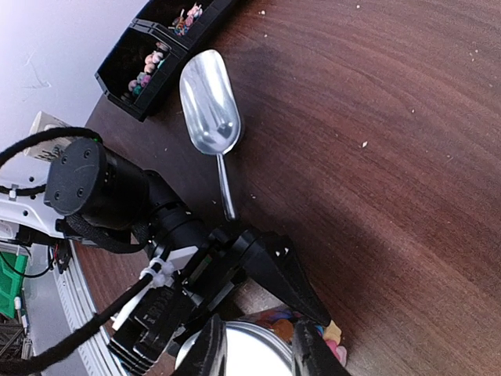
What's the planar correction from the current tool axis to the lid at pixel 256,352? 0.1 cm left; 3.4 cm down
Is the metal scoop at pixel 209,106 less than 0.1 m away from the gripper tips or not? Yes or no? No
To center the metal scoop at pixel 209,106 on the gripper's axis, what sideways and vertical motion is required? 4.9 cm left; 5.7 cm up
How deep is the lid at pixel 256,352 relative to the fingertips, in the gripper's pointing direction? 0.9 cm
